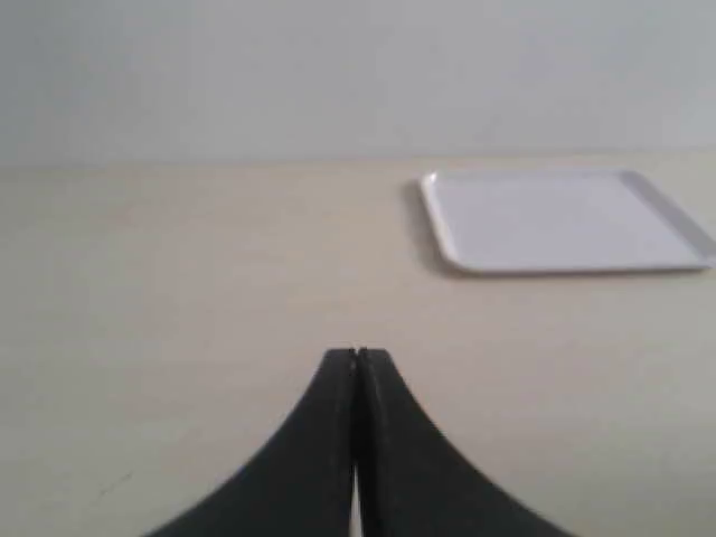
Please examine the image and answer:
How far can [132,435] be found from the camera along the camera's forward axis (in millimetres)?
335

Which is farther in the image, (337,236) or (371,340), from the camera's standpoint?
(337,236)

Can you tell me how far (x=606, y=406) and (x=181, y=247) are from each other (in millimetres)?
372

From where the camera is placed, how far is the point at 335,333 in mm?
411

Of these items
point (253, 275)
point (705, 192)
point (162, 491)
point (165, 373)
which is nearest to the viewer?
point (162, 491)

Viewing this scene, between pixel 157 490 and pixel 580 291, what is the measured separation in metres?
0.345

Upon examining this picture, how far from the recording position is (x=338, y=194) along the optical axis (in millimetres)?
608

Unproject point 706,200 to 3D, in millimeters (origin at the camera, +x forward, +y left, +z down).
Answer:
(596, -375, -46)

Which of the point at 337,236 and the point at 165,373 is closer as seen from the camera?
the point at 165,373

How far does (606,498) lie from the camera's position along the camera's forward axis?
0.301 m

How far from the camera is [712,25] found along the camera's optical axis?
630 millimetres

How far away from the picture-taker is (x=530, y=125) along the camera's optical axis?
682 millimetres

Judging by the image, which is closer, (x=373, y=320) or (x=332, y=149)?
(x=373, y=320)

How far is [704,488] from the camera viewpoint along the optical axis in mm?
306

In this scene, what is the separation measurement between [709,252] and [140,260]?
1.687 ft

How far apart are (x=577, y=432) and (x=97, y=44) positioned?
0.579 meters

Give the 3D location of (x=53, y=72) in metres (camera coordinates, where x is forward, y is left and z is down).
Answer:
(0.600, 0.326, -0.185)

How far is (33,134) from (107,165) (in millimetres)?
83

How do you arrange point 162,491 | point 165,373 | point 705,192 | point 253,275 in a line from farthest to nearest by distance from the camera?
point 705,192 > point 253,275 > point 165,373 > point 162,491

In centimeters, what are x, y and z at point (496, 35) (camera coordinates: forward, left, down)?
(61.9, -15.6, -23.2)

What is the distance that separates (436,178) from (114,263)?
34.8 cm

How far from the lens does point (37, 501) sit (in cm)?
29.8

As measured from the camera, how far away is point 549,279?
47.3 centimetres
